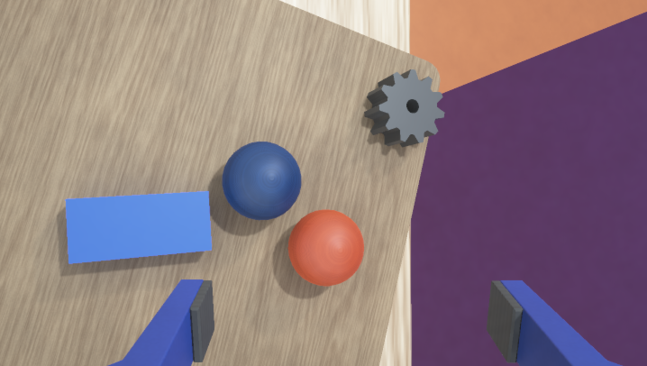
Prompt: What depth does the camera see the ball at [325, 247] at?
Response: 25.4 cm.

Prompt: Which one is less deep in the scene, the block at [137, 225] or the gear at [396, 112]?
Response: The block.

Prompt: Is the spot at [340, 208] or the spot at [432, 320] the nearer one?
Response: The spot at [340, 208].

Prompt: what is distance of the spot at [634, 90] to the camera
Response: 54.6 cm.

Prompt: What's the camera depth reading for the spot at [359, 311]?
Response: 30.3 cm.

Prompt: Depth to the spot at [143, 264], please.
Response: 26.1 cm.

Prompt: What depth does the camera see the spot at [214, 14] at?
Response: 28.2 cm.

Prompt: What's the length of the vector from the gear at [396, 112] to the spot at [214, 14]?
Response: 12.2 cm.

